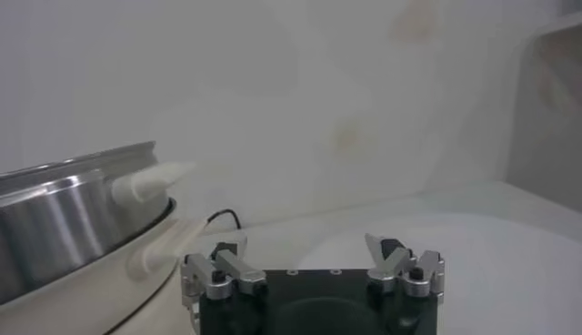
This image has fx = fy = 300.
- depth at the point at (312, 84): 21.8 in
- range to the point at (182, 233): 11.0 in
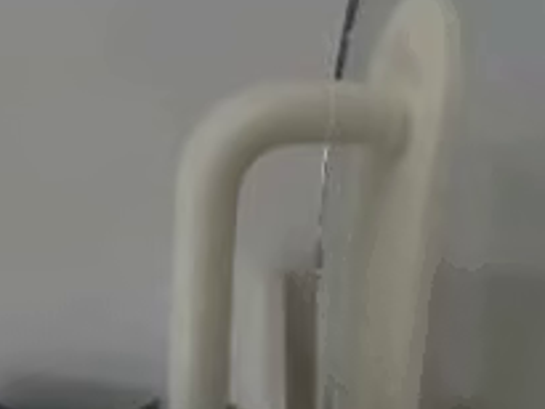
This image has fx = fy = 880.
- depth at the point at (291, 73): 22.5 in
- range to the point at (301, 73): 22.5 in
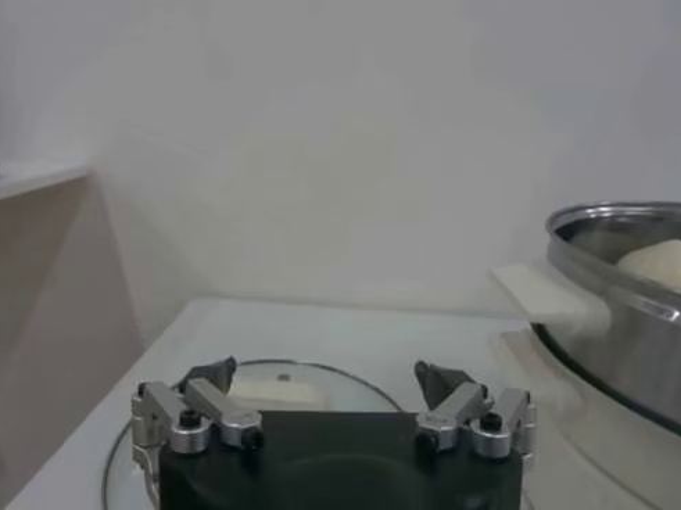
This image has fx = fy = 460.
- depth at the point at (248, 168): 25.1 in
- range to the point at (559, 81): 22.6 in
